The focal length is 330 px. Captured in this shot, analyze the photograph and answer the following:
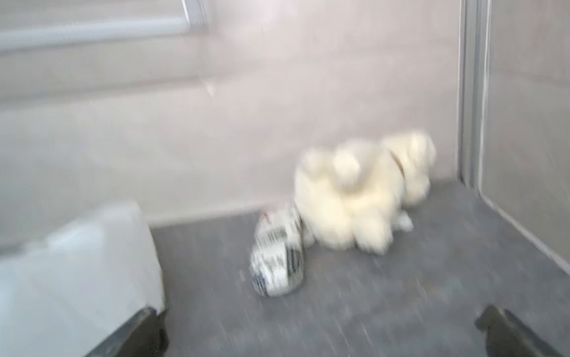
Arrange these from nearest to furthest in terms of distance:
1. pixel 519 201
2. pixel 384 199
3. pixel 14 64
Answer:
1. pixel 384 199
2. pixel 519 201
3. pixel 14 64

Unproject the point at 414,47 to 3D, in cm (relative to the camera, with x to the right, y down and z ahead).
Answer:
(22.0, -20.6, 51.3)

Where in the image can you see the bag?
(2, 297)

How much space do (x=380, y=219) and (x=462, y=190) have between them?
0.23 metres

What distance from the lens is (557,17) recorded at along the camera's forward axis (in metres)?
0.36

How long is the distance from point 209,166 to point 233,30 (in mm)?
218

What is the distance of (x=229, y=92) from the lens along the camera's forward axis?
550mm

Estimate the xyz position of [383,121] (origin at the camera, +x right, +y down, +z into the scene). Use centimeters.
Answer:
(17.7, -9.5, 56.0)

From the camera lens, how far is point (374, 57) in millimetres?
521

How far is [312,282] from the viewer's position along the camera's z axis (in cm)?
40.6

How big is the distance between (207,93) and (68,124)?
0.22 m

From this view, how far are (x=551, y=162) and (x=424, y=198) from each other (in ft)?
0.61

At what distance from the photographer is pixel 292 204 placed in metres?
0.50

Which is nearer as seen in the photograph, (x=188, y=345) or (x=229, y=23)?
(x=188, y=345)

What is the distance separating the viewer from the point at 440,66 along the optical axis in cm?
52.3

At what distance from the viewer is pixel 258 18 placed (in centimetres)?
50.3

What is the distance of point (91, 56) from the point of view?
534 mm

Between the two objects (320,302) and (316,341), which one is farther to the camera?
(320,302)
